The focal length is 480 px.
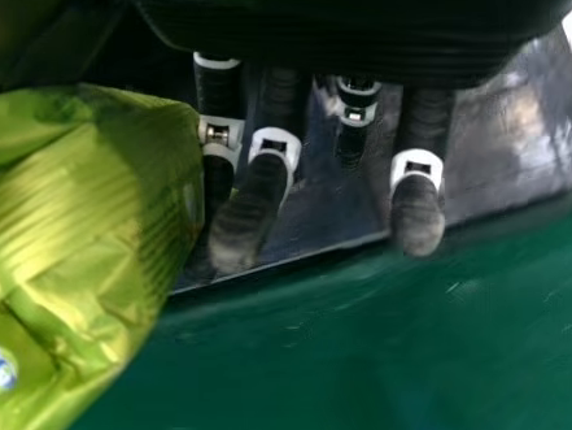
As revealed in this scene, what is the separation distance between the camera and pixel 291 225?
26.7 cm

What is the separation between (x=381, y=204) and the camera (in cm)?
24.5

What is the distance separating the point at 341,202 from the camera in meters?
0.252

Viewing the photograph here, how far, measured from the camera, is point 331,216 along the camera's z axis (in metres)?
0.257

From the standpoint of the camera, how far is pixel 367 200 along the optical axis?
0.809ft

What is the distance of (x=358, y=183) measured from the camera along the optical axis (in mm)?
245

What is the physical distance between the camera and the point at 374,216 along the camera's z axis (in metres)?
0.248

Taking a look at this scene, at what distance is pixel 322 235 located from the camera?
262mm

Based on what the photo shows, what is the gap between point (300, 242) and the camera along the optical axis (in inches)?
10.57
